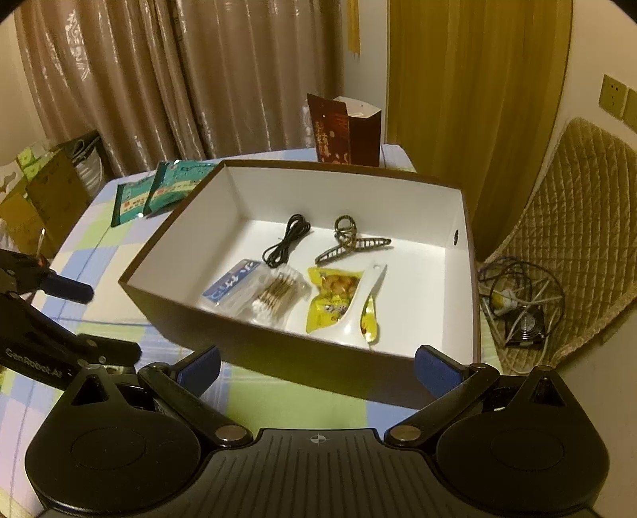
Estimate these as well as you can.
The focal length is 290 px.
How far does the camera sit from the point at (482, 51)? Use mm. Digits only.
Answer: 397
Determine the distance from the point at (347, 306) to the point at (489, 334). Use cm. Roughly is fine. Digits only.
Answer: 17
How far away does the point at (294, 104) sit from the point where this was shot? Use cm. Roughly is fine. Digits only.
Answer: 115
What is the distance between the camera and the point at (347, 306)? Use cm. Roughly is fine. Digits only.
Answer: 32
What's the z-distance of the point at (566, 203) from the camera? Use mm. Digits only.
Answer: 475
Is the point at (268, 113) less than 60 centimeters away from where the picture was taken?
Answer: no
